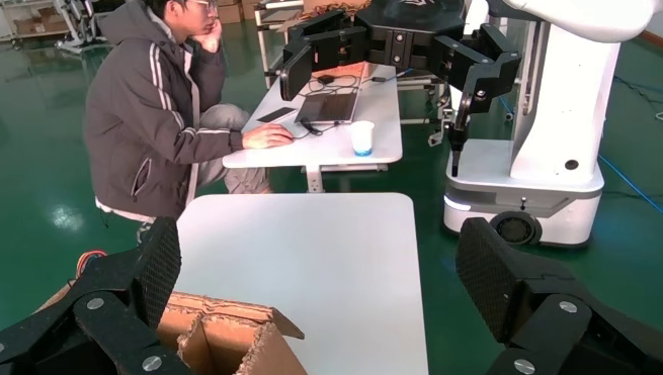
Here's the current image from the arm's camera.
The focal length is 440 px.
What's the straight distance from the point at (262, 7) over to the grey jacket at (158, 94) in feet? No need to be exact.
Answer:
4
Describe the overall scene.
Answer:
A person in a dark jacket sits at a white table with a laptop, resting their head on one hand. A white robot with black gripper parts stands to the right on a green floor. In the foreground are an empty-looking white tabletop, an open cardboard box and black gripper fingers.
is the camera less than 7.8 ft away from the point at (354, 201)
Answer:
yes
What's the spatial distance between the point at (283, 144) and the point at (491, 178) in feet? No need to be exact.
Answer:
3
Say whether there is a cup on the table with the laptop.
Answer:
Yes, a white and blue cup.
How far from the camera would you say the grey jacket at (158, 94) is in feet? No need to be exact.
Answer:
5
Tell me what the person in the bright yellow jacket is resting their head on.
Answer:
Their hand, but the jacket is dark grey, not yellow.
